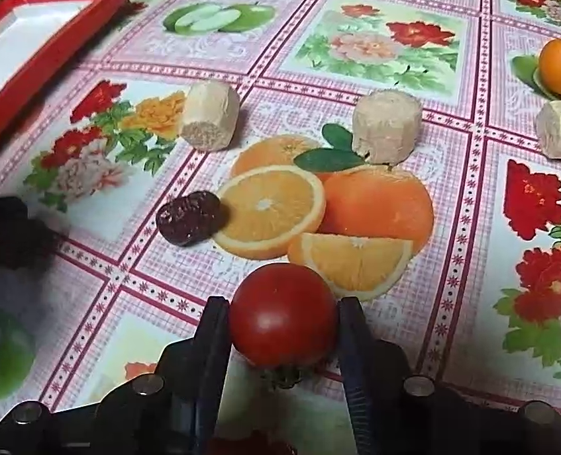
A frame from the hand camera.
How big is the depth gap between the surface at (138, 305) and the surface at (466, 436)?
About 3.3 inches.
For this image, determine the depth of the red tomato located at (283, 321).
About 4.2 inches.
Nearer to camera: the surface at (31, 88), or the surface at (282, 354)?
The surface at (282, 354).
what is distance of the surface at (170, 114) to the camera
About 8.1 inches.
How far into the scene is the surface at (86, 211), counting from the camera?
About 7.0 inches.
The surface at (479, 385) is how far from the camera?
About 4.6 inches.
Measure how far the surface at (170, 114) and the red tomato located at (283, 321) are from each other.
About 5.6 inches.
